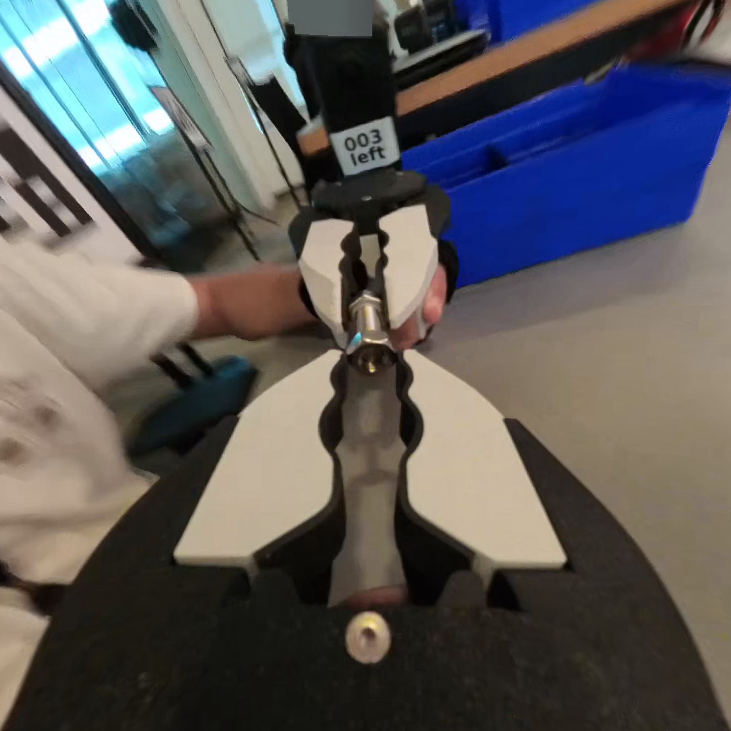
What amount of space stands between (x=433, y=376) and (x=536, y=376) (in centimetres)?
18.8

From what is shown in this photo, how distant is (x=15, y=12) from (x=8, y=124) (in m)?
4.869

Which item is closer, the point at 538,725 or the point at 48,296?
the point at 538,725

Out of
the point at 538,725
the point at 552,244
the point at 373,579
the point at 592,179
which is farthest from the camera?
the point at 552,244

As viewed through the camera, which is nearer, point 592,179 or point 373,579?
point 373,579

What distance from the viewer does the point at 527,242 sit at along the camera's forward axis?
0.356 metres

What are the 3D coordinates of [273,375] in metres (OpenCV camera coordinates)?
(-0.099, 0.013, 0.402)

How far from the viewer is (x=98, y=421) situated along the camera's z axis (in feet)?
1.327

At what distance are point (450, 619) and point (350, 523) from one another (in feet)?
0.647

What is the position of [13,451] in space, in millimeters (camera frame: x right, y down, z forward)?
(-305, 76, 324)

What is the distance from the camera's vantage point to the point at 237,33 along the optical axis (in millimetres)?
4187

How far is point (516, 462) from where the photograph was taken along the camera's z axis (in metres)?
0.080

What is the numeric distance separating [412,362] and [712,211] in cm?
39.6

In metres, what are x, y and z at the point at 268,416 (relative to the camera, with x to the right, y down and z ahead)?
(-0.024, 0.014, 0.094)

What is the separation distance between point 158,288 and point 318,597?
38.7 cm

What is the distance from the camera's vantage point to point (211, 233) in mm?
4289

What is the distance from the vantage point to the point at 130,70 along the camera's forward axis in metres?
3.882

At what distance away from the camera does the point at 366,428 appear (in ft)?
0.955

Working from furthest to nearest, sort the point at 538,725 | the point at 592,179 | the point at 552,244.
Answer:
1. the point at 552,244
2. the point at 592,179
3. the point at 538,725

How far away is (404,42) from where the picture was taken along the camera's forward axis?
0.689 m

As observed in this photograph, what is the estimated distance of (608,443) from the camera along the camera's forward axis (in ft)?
0.685

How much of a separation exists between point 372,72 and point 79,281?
35.3cm

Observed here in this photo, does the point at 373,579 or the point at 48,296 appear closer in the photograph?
the point at 373,579
